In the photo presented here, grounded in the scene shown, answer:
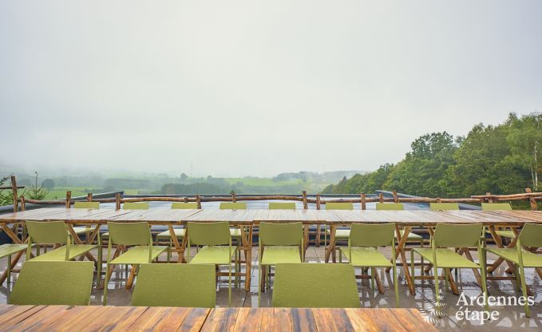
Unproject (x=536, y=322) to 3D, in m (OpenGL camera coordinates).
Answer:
(2.30, -1.35, -2.27)

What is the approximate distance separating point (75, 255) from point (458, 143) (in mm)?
48368

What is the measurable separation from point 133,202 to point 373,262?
4498 mm

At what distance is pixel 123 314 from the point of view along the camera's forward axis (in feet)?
3.50

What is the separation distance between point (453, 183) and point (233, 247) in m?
34.6

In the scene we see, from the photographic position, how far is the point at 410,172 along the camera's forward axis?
36.3 m

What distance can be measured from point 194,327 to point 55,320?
0.55 meters

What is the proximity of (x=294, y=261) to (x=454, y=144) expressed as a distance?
46369mm

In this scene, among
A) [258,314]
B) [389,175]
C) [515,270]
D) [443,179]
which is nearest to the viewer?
[258,314]

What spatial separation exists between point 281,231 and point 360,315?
1.71 metres

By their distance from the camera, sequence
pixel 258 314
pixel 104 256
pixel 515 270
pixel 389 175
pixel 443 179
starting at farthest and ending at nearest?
1. pixel 389 175
2. pixel 443 179
3. pixel 104 256
4. pixel 515 270
5. pixel 258 314

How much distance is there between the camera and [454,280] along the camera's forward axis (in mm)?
3195

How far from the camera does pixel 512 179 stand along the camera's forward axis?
25.8 meters

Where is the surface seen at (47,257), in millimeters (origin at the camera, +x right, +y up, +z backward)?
(-2385, -975, -2785)

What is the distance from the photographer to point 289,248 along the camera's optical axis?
311 centimetres

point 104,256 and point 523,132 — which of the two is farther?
point 523,132

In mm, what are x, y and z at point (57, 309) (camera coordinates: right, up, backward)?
(-903, -605, -1102)

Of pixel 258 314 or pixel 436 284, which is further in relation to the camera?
pixel 436 284

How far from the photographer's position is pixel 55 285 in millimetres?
1462

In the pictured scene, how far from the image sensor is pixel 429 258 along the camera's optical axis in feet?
8.67

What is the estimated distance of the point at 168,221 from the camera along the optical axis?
2979 millimetres

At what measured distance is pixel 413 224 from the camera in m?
2.86
